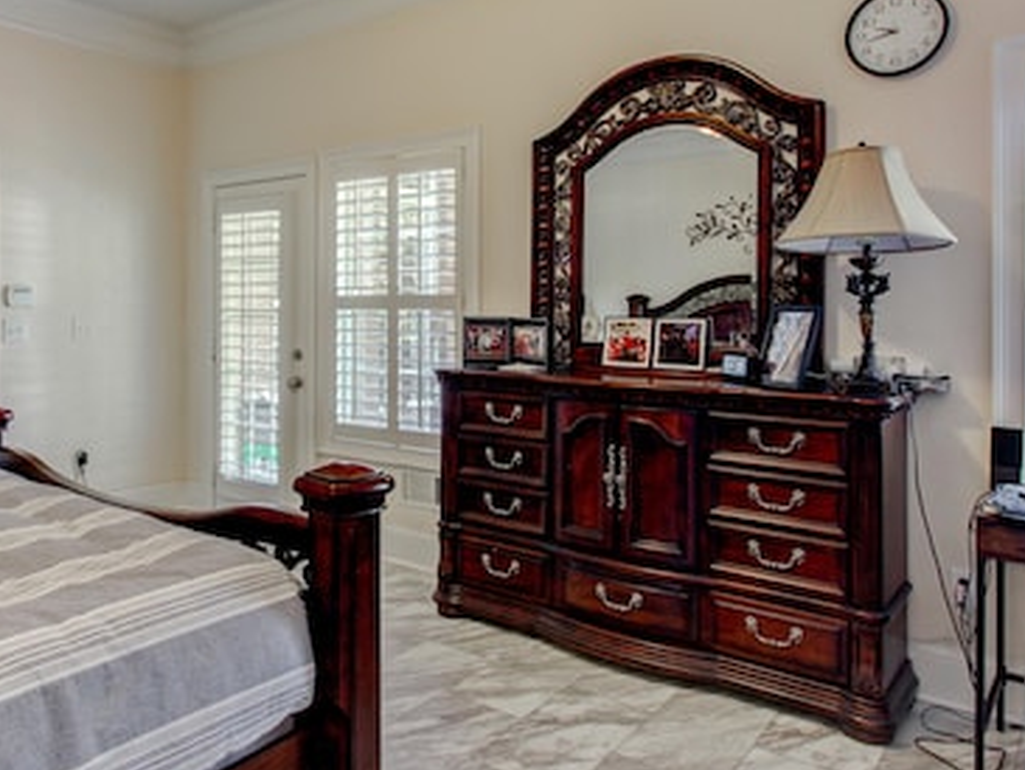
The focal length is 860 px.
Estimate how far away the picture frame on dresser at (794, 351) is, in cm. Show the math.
Edge pixels: (799, 306), (781, 387)
Physical size ≈ 28.3 cm
Size in pixels = √((799 − 781)² + (387 − 306)²) = 83 px
Depth = focal length × physical size / size in pixels = 860 × 28.3 / 83 = 293.2 cm
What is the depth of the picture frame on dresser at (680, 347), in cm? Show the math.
Edge pixels: (652, 343), (709, 343)
Physical size ≈ 21.7 cm
Size in pixels = 709 − 652 = 57 px
Depth = focal length × physical size / size in pixels = 860 × 21.7 / 57 = 327.4 cm
